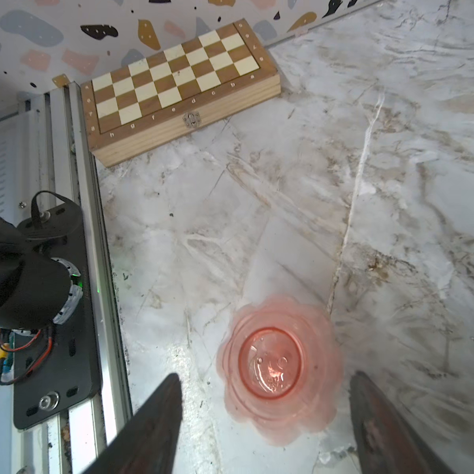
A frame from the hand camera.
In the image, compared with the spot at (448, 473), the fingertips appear higher.
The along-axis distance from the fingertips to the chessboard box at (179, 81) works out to 316 mm.
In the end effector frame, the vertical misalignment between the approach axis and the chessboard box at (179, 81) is 100 mm up.
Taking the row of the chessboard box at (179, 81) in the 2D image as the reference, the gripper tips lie below it.
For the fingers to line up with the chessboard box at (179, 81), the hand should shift 113 mm left.
